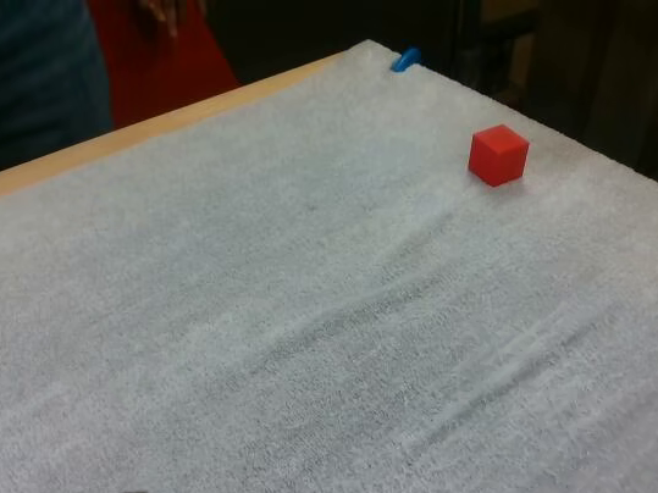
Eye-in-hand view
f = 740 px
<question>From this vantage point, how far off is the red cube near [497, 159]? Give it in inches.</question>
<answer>Its depth is about 27.1 in.</answer>
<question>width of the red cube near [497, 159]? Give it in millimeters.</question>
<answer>About 52 mm across.</answer>
